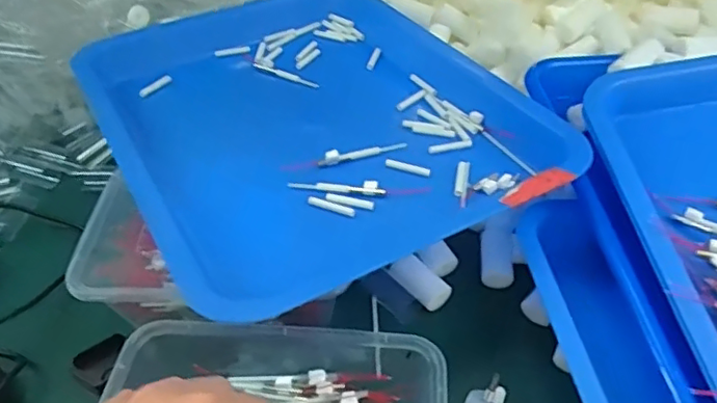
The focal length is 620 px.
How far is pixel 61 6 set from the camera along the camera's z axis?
543 mm

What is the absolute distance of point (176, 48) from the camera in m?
0.529

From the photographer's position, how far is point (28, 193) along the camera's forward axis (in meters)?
0.502

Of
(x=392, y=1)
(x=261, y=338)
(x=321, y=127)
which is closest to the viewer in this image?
(x=261, y=338)

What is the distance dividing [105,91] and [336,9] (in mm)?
223

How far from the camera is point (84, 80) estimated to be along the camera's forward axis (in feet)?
1.543

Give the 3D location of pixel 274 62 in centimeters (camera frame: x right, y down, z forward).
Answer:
(-7.1, -11.8, 52.2)

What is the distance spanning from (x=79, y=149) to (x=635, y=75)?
441 mm

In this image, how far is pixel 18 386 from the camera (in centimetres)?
37.3

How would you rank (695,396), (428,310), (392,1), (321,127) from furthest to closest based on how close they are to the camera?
1. (392,1)
2. (321,127)
3. (428,310)
4. (695,396)

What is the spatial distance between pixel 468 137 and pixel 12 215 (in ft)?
1.167

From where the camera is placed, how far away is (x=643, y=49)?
45.7cm

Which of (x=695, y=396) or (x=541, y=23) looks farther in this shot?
(x=541, y=23)

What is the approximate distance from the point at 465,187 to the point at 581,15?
21.4 centimetres

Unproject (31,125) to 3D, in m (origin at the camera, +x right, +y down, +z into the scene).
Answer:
(-0.289, -0.068, 0.539)

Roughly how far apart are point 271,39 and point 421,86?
0.151 meters

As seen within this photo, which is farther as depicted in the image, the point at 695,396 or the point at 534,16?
the point at 534,16

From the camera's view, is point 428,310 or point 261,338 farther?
point 428,310

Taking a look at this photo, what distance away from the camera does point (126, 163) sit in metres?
0.387

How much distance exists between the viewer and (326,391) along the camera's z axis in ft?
1.109

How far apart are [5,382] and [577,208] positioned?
364 mm

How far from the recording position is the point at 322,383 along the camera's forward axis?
13.23 inches

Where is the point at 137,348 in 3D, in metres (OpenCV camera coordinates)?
(-0.119, 0.079, 0.329)
